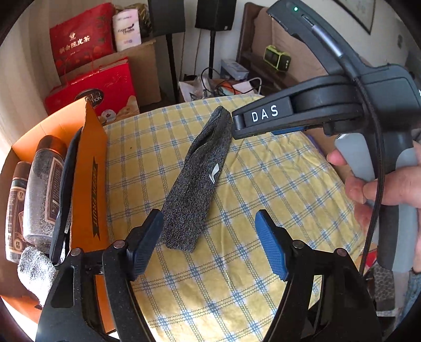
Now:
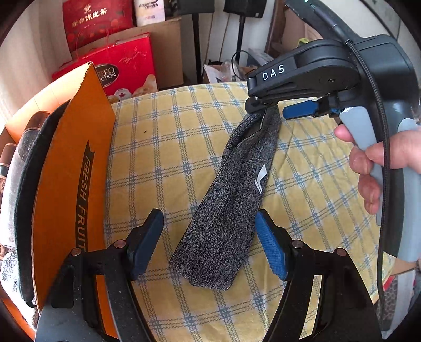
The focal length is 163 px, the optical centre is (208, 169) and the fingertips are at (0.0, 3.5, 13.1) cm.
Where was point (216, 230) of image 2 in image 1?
[180, 208]
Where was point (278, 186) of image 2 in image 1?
[229, 178]
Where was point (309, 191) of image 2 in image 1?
[256, 180]
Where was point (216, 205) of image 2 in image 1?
[180, 192]
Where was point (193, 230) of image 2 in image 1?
[166, 209]
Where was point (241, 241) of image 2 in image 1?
[198, 214]
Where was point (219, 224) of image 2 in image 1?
[182, 204]
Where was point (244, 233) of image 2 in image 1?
[200, 209]
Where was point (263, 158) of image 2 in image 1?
[217, 159]
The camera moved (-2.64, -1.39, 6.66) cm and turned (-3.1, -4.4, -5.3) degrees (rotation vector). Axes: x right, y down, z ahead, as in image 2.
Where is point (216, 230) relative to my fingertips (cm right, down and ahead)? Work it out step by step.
Match in image 1: (180, 208)
Lens distortion: small
With the camera's turn undone = (180, 208) rotated by (3.1, 4.4, 5.3) degrees = (190, 196)
Disparity in y = 196 − 230 = -34 px
Pixels from centre = 196 − 169 = 27 px
Depth = (focal length × move down − pixels from centre × move ahead) / disparity = (163 × (-1.39) − 27 × 6.66) / (-34) = (-226.57 − 179.82) / (-34) = -406.39 / (-34) = 12.0 cm
Right of the camera ≈ 0.6 cm
Down from the camera ≈ 4.8 cm
Offset = (right, down, depth) − fingertips = (0.6, 4.8, 12.0) − (0.0, 3.5, 13.1) = (0.6, 1.3, -1.1) cm
Between the fingers? yes
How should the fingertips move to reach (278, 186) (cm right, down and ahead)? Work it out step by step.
Match in image 1: (229, 178)
Lens distortion: too large to triangulate
Depth by eye ≈ 15.5 cm
Right of the camera ≈ 7.1 cm
Down from the camera ≈ 1.8 cm
Offset = (right, down, depth) − fingertips = (7.1, 1.8, 15.5) − (0.0, 3.5, 13.1) = (7.1, -1.7, 2.4) cm
Between the fingers? no
